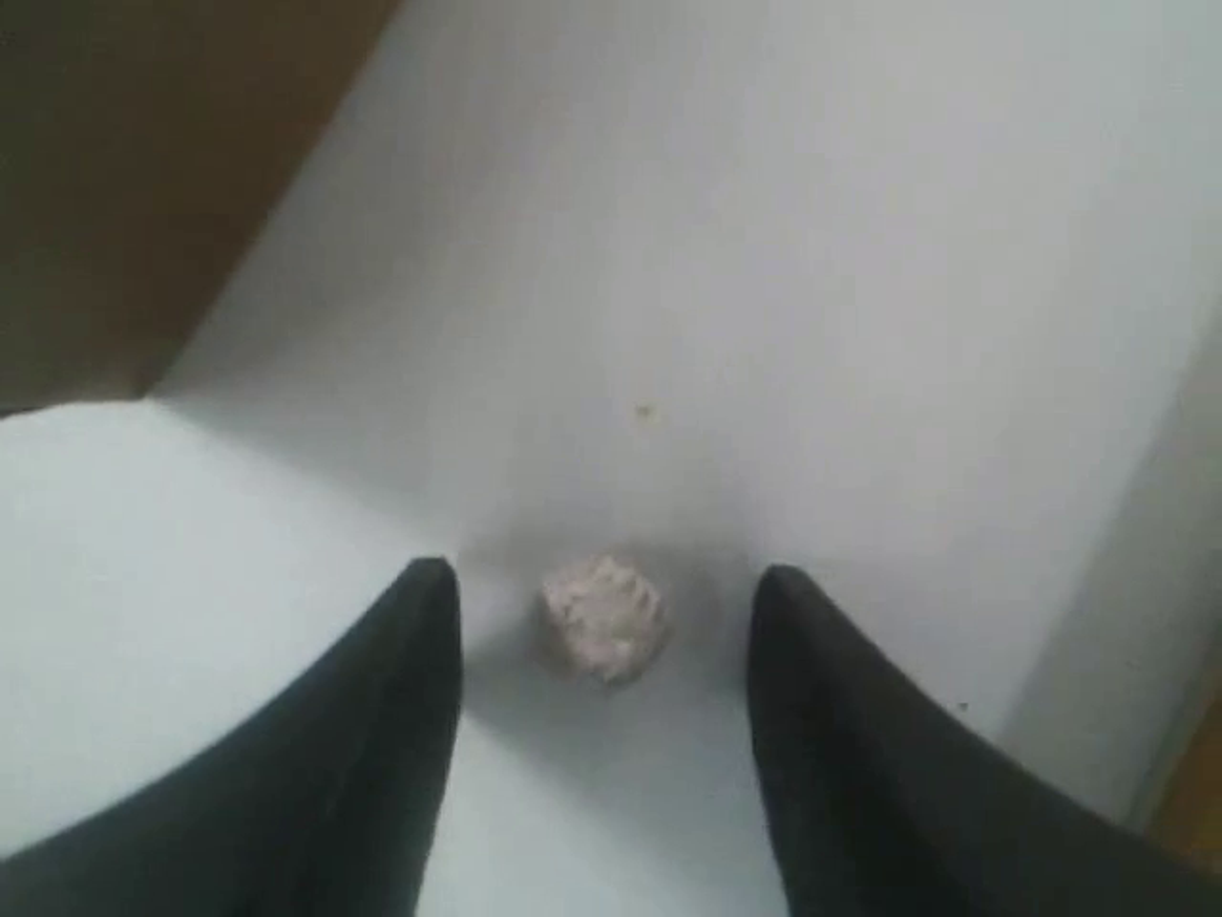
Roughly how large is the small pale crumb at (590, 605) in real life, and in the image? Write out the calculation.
Real size ~ 1.7 cm
Edges: (554, 572), (651, 661)
Apparent size = sqrt((651 - 554)**2 + (661 - 572)**2) = 132 px
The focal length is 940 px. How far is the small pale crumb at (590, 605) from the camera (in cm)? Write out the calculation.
Distance = focal length * real size / apparent size = 940 * 1.7 / 132 = 12.1 cm
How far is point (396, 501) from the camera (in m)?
0.13
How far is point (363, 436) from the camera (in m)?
0.13
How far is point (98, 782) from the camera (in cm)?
12.5
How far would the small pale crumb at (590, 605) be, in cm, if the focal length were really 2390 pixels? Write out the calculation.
Distance = focal length * real size / apparent size = 2390 * 1.7 / 132 = 30.8 cm
